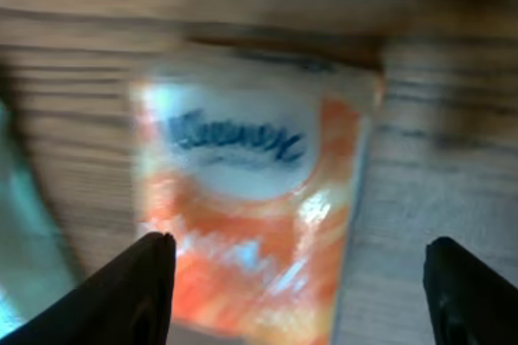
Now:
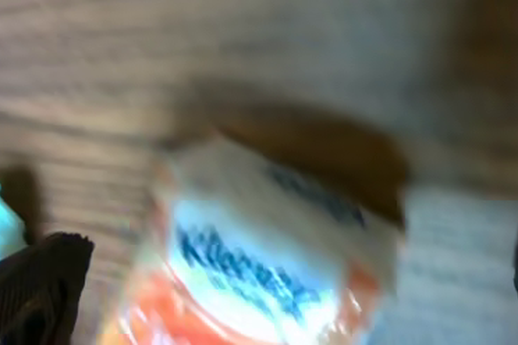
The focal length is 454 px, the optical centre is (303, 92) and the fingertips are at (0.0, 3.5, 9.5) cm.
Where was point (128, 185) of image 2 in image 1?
[107, 67]
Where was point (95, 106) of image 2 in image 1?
out of view
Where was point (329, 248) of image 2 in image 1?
[304, 93]
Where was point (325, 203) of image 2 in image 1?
[296, 63]
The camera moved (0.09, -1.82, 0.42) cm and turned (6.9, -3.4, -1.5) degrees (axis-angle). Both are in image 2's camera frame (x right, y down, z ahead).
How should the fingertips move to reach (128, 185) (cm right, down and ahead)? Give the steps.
Match in image 1: (107, 67)
Lens distortion: small
Corrected for the turn = (107, 67) rotated by (-6.9, 3.4, 1.5) degrees = (138, 117)
Parallax in y = 117 − 185 = -68 px
Pixels from centre = 117 − 92 = 25 px
Depth = (focal length × move down − pixels from centre × move ahead) ÷ parallax = (454 × (-1.82) − 25 × 0.42) ÷ (-68) = (-826.28 − 10.5) ÷ (-68) = -836.78 ÷ (-68) = 12.3 cm
Right of the camera = (x − centre x) × depth ÷ focal length = (128 − 303) × 12.3 ÷ 454 = -4.7 cm
Down from the camera = (y − centre y) × depth ÷ focal length = (185 − 92) × 12.3 ÷ 454 = 2.5 cm
From the fingertips = (right, down, depth) − fingertips = (-4.7, 2.5, 12.3) − (0.0, 3.5, 9.5) = (-4.7, -1.0, 2.8) cm
Between the fingers? no
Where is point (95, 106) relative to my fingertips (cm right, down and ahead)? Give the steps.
Match in image 1: out of view, so can't triangulate
Estimated depth ≈ 11.8 cm
Right of the camera = (x − centre x) × depth ÷ focal length = (95 − 303) × 11.8 ÷ 454 = -5.4 cm
Down from the camera = (y − centre y) × depth ÷ focal length = (106 − 92) × 11.8 ÷ 454 = 0.4 cm
From the fingertips = (right, down, depth) − fingertips = (-5.4, 0.4, 11.8) − (0.0, 3.5, 9.5) = (-5.4, -3.1, 2.3) cm
Between the fingers? no
